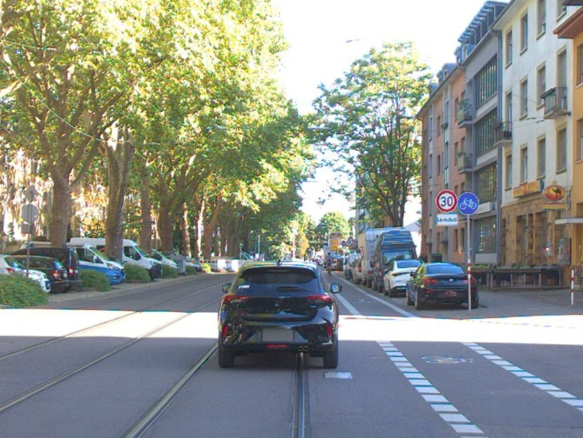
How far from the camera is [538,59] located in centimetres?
4703

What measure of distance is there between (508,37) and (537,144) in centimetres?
936

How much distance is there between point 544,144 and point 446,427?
128 feet

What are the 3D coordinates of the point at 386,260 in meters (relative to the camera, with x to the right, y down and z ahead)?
(4.44, 1.87, 47.60)

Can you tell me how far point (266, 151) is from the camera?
75.5 metres

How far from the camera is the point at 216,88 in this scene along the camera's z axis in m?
46.4

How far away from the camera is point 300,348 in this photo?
1370 centimetres

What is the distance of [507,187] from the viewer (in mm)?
54049

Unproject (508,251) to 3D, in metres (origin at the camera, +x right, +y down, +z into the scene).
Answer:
(11.33, 1.62, 52.89)

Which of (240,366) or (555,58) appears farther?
(555,58)

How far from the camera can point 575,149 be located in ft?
132

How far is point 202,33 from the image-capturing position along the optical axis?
33.9 m

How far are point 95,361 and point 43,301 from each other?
18292 millimetres

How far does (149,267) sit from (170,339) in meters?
42.6

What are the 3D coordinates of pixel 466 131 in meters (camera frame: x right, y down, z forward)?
(11.31, -5.38, 65.76)

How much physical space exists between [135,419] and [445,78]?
7036cm

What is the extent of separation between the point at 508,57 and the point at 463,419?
46536 millimetres

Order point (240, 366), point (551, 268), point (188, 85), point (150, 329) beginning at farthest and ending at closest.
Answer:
point (551, 268) > point (188, 85) > point (150, 329) > point (240, 366)

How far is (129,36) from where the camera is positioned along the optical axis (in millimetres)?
29942

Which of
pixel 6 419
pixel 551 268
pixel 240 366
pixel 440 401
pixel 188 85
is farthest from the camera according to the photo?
pixel 551 268

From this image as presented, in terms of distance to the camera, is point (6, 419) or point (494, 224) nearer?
point (6, 419)

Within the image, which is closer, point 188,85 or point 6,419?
point 6,419

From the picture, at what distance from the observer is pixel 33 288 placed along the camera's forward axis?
107 ft
